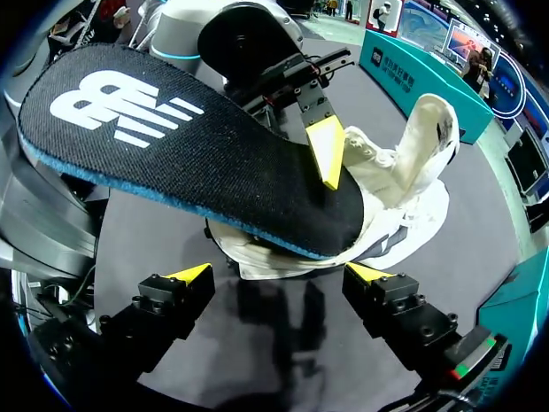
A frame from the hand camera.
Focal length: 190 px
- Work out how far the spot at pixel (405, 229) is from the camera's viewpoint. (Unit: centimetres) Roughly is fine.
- The spot at pixel (405, 229) sits about 15 cm away.
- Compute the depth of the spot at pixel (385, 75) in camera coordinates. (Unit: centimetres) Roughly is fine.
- Around 34 cm.
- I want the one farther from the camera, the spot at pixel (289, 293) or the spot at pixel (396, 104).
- The farther one is the spot at pixel (396, 104).
